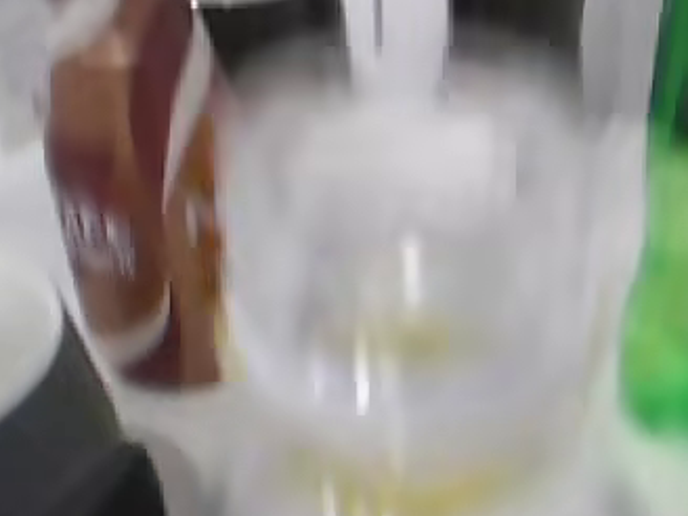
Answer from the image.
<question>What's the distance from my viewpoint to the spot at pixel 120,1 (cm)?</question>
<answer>26.1cm.</answer>
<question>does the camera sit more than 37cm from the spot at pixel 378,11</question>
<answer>Yes.</answer>
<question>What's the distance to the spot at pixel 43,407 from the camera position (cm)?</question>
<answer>20.0cm.</answer>
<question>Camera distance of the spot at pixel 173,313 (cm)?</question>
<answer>29.9cm.</answer>
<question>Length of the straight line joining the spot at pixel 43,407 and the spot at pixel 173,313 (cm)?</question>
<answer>10.1cm.</answer>
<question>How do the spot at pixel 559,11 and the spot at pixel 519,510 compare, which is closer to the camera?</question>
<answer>The spot at pixel 519,510.</answer>
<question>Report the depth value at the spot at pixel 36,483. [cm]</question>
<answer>19.9cm.</answer>
